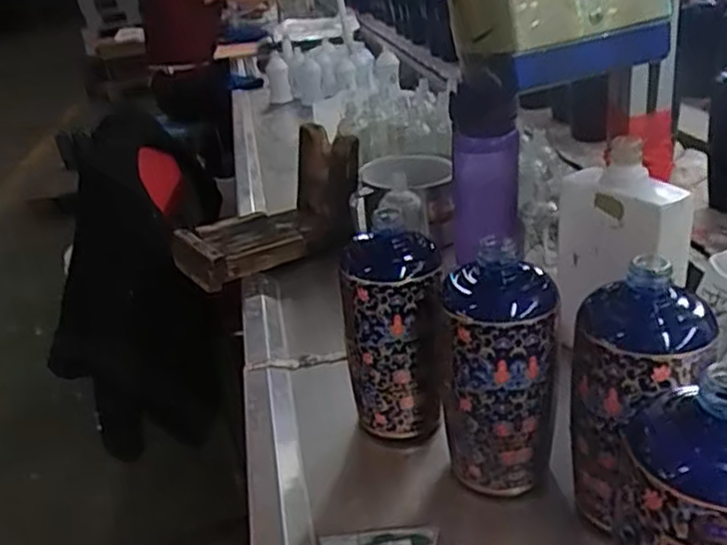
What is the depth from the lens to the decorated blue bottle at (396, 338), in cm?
57.4
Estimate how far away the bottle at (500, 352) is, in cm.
50.4
